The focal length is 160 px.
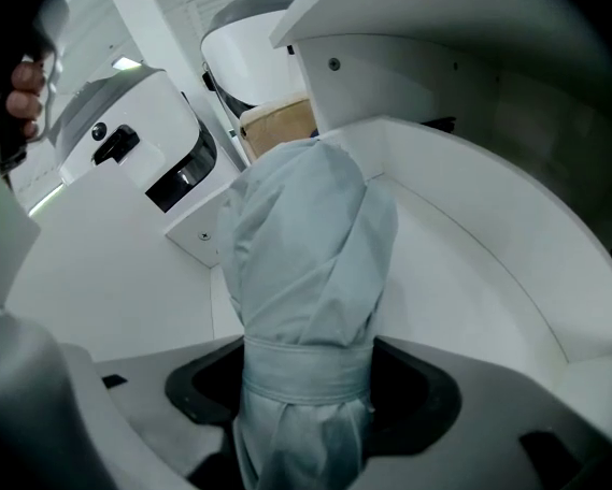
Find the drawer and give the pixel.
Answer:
[482, 221]

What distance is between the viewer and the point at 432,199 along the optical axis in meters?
0.151

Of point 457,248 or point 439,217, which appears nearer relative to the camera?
point 457,248

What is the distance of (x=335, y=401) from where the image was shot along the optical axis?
0.207 feet

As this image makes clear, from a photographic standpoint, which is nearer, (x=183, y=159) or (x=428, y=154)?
(x=428, y=154)

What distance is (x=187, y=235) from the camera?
0.559ft

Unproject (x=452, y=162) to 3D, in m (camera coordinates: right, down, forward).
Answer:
(0.128, -0.075, 0.106)

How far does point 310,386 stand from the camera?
6.4 cm

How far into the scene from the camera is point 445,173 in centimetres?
11.8

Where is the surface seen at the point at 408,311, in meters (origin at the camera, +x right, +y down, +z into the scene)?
(0.083, 0.053, 0.112)

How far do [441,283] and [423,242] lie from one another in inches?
1.71

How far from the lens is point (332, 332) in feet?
0.221

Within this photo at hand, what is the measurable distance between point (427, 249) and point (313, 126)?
0.253 metres

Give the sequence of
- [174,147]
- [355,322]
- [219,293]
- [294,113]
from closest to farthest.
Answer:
[355,322], [219,293], [294,113], [174,147]

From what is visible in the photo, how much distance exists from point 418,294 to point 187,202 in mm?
629

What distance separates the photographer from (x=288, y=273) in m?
0.073

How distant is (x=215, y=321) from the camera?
170 mm

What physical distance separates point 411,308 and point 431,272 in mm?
39

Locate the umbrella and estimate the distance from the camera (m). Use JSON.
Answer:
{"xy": [306, 251], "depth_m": 0.073}
